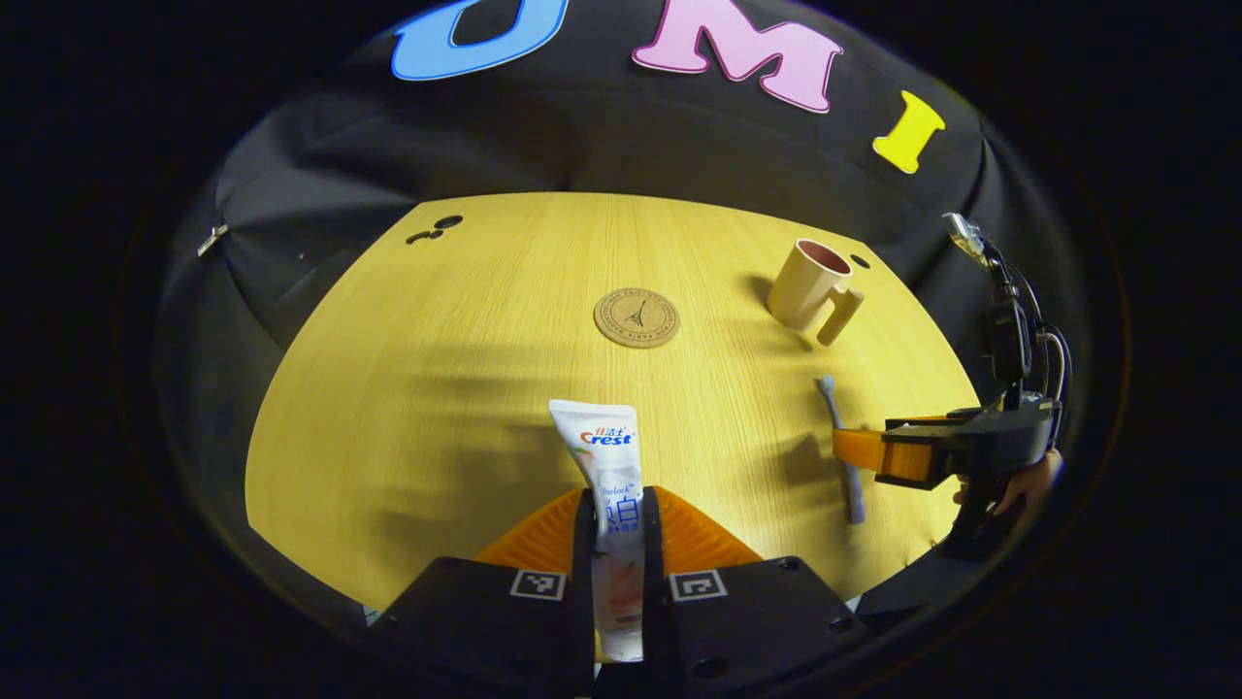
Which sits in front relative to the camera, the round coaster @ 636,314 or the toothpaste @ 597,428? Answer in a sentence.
Between the round coaster @ 636,314 and the toothpaste @ 597,428, the one more in the foreground is the toothpaste.
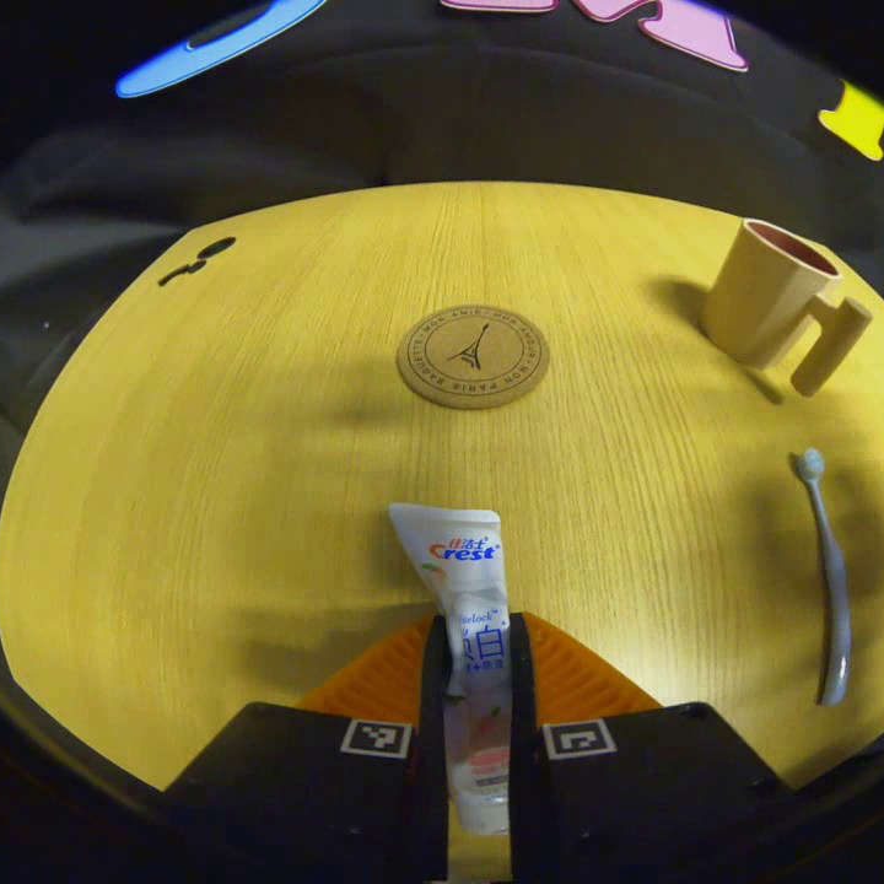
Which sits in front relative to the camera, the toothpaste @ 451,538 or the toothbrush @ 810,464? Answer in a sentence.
Between the toothpaste @ 451,538 and the toothbrush @ 810,464, the one more in the foreground is the toothpaste.
